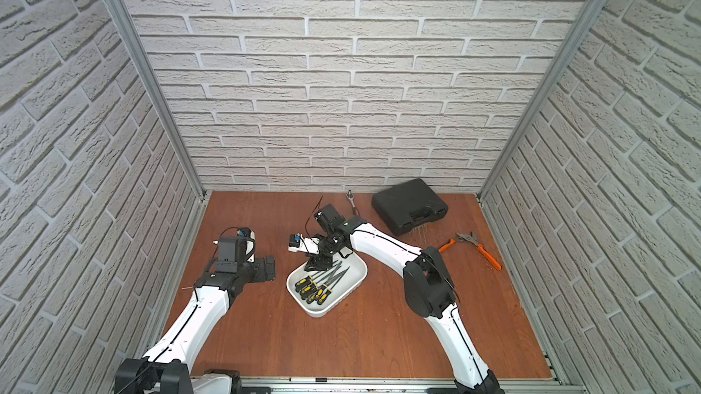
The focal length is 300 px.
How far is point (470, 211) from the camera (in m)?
1.181
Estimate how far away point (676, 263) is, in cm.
56.9
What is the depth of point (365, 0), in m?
0.750
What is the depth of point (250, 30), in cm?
80.3
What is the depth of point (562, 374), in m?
0.852
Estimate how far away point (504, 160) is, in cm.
109.7
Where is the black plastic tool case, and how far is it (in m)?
(403, 208), 1.139 m
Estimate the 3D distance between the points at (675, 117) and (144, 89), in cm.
127.8
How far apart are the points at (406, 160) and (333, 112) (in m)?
0.354
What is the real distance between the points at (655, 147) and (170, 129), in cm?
127.6
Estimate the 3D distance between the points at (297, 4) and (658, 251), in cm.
97.9
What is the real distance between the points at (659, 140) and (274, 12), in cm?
90.5
